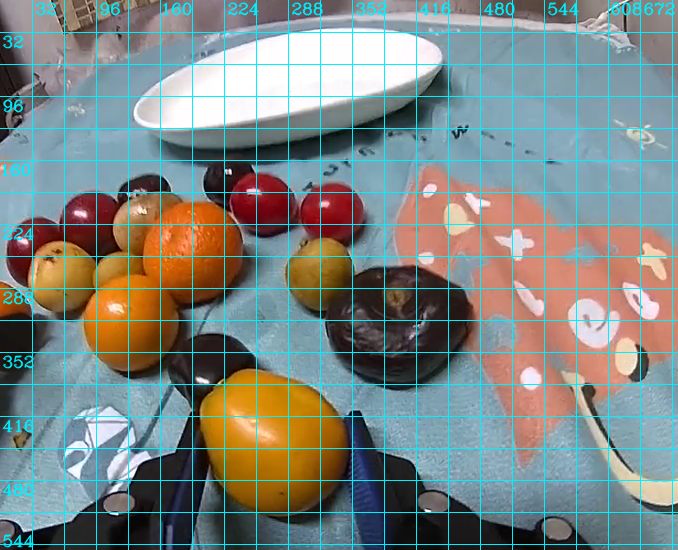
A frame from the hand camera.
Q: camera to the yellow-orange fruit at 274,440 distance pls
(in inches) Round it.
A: 4 inches
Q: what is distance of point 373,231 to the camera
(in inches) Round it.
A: 8 inches
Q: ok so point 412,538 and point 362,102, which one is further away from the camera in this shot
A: point 362,102
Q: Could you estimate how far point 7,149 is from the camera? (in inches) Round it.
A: 17 inches
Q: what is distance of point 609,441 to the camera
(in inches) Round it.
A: 4 inches
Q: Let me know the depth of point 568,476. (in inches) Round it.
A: 4 inches
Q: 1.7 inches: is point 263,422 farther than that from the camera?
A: yes
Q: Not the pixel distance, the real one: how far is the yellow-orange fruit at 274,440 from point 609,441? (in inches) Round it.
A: 4 inches
